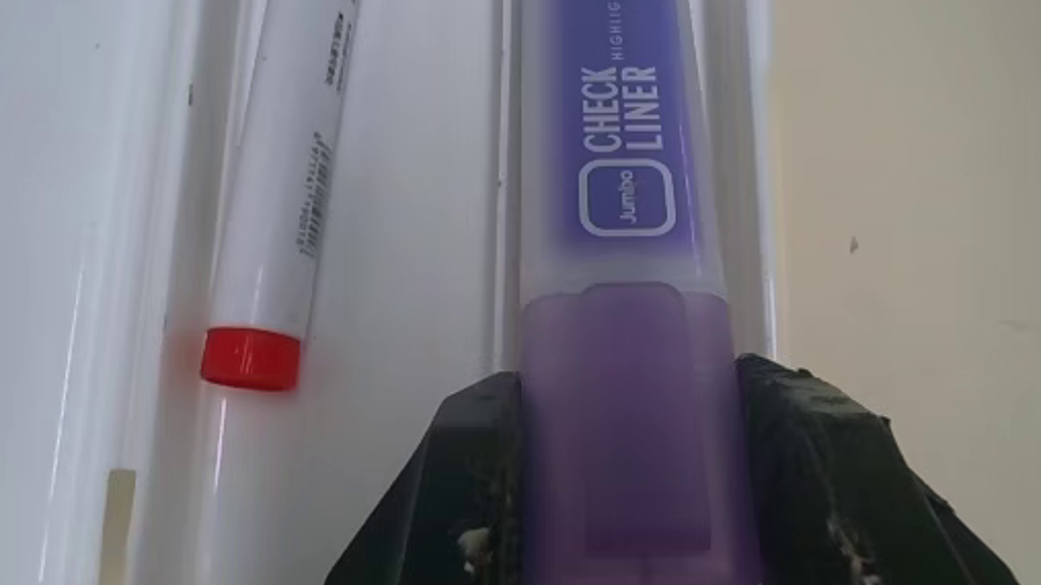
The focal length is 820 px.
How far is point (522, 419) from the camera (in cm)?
9.1
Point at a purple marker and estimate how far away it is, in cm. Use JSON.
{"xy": [637, 493], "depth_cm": 8.3}
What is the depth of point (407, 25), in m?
0.132
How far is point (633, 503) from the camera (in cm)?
8.3
